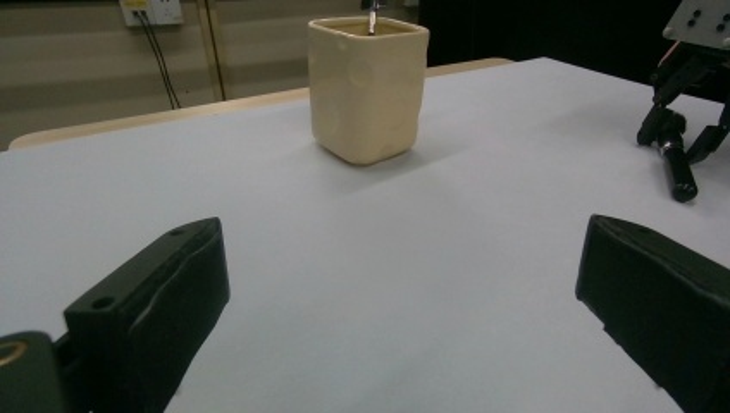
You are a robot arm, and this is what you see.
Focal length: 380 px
Which is closest to the camera between the surface at x=52, y=160 and the surface at x=639, y=343?
the surface at x=639, y=343
Which is closest to the camera between the surface at x=426, y=358 and the brush handle @ x=680, y=172?
the surface at x=426, y=358
Which is closest to the camera between the cup @ x=369, y=95 and the surface at x=86, y=50?
the cup @ x=369, y=95
Which is closest to the camera between the surface at x=708, y=195 and the surface at x=565, y=226?
the surface at x=565, y=226
Please compute the straight-line distance between the surface at x=639, y=343 and the brush handle @ x=680, y=172. (Unit: centimeters) Round it. Spell it out.
thirty-three centimetres
How far from the camera would you say the surface at x=648, y=129 is? (Unit: centimeters) Round it. Spell it out.
thirty-eight centimetres
I need the actual distance from the cup @ x=369, y=95 to the surface at x=565, y=226, not the on-screen one. (Unit: centimeters) Round it. Spell it out.
eighteen centimetres
